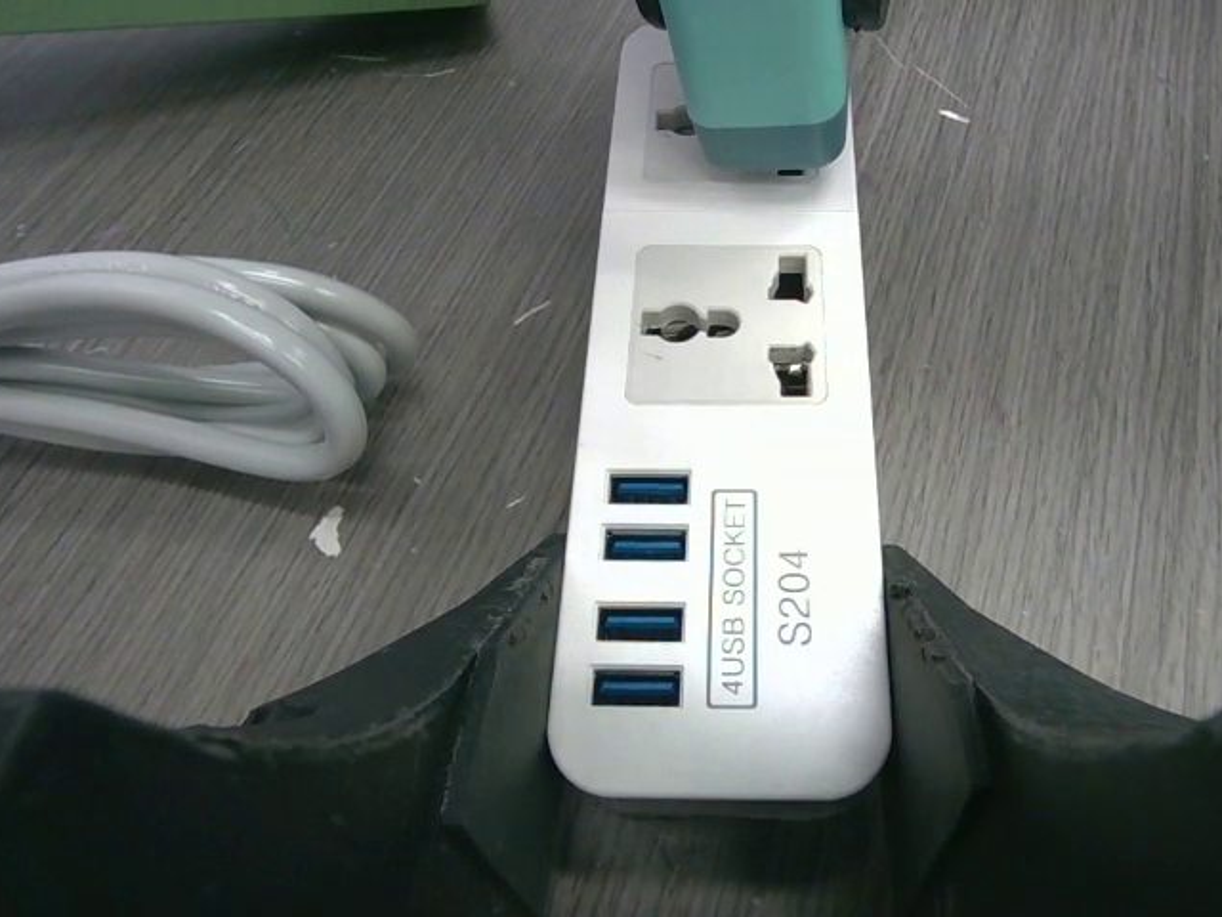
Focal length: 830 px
If this image were a map with north pointing down, which of the teal plug or the white power strip would lie further north?
[A] the teal plug
[B] the white power strip
[B]
When a scanner sweeps this picture from top to bottom, does it reach the teal plug earlier than the white power strip?
[A] yes
[B] no
[A]
